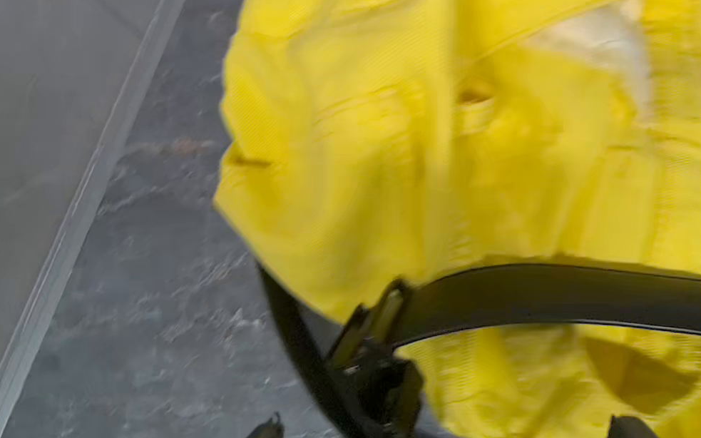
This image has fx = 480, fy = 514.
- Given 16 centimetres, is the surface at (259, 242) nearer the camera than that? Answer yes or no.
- no
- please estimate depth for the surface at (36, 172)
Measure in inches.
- about 16.1 inches
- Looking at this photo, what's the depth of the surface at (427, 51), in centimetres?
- about 17.2 centimetres
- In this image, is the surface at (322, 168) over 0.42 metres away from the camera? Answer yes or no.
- no
